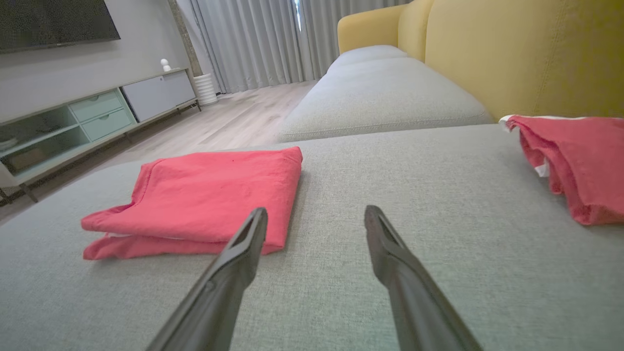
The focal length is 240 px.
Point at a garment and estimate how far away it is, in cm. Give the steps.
Location: (204, 194)
Edges: (99, 211), (295, 199)
Apparent size = √((295 − 99)² + (211 − 199)²) = 196 px
Actual size ≈ 21.2 cm
Depth = focal length × actual size / apparent size = 240 × 21.2 / 196 = 26.0 cm
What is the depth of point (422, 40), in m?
1.38
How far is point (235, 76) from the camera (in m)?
3.70
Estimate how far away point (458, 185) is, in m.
0.25
